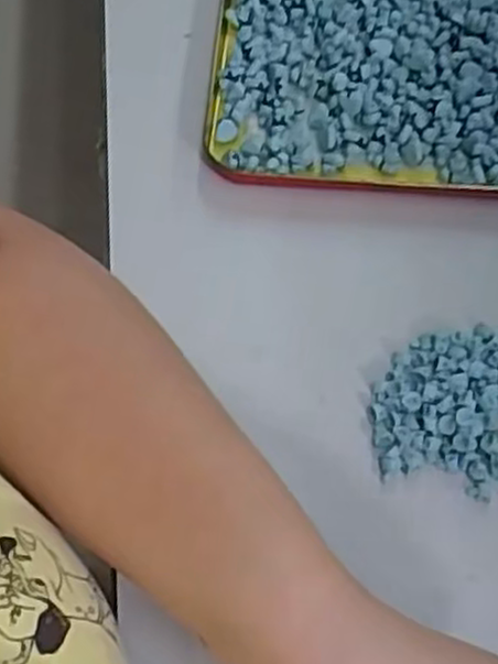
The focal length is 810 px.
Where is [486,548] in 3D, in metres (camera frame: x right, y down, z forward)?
(0.094, 0.086, 0.316)

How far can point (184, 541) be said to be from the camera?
0.244 m

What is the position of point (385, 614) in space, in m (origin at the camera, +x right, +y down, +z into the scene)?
(0.038, 0.080, 0.222)

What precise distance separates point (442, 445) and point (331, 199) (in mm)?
134

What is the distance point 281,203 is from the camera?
40.0cm

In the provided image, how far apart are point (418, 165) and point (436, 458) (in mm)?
148

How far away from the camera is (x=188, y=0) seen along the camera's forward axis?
0.467m

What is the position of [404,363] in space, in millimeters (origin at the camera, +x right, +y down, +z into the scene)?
(67, 15, 349)

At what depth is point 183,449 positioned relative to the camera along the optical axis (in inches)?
10.00

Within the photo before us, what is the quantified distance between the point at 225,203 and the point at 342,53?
10.1 centimetres

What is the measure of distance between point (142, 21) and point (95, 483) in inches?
12.08

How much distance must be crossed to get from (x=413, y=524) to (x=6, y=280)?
18.6 centimetres

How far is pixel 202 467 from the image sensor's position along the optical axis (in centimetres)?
25.2

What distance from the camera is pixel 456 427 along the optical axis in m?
0.327

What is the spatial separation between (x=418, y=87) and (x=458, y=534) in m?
0.223

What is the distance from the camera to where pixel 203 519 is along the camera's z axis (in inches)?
9.56

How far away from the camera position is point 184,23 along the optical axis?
46.0 cm

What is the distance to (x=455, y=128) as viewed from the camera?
39.8 cm
